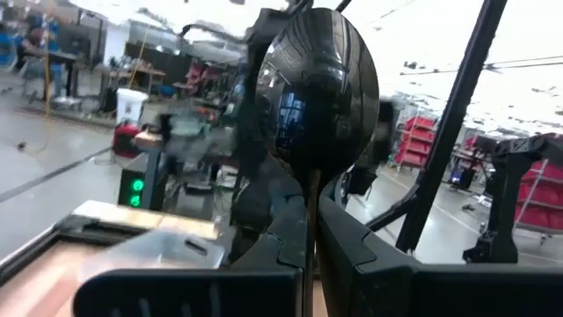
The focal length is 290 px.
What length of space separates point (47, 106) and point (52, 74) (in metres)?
0.537

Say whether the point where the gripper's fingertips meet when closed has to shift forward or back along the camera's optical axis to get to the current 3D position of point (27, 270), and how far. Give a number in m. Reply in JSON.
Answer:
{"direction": "forward", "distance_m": 0.361}

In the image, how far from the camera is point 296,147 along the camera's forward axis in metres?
0.097

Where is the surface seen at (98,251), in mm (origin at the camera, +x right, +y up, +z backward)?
(-364, -179, -558)

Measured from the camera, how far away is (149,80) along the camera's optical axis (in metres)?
4.738

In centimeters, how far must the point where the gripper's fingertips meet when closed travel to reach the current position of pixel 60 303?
51.0

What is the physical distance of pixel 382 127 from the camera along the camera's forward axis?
229 mm

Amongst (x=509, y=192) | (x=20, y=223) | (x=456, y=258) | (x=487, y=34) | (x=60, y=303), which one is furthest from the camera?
(x=456, y=258)

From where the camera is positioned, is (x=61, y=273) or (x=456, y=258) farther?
(x=456, y=258)

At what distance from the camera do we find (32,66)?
177.38 inches

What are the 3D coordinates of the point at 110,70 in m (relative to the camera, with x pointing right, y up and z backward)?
(-2.864, 1.489, -4.680)

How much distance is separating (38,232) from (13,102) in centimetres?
405.4

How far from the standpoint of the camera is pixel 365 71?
0.095 m

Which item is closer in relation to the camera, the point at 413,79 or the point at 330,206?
the point at 330,206

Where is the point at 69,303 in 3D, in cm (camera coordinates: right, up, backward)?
(-32.5, -21.7, -42.9)

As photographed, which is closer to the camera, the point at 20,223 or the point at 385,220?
the point at 385,220

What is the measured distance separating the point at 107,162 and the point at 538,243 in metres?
5.671

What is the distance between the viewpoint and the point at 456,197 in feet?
17.374

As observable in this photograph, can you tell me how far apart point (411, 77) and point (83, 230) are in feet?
17.559

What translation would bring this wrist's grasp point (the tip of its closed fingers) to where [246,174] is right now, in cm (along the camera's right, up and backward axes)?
(-4.0, 0.8, -12.7)

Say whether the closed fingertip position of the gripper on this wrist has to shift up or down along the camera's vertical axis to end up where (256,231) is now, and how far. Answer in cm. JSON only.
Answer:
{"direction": "down", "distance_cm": 12.6}

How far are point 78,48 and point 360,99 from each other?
228.44 inches

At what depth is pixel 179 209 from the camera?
2387mm

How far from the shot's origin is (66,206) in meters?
2.286

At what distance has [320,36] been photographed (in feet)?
0.313

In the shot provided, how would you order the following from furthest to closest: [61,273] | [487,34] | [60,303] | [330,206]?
[487,34] → [61,273] → [60,303] → [330,206]

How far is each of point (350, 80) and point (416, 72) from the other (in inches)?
217.66
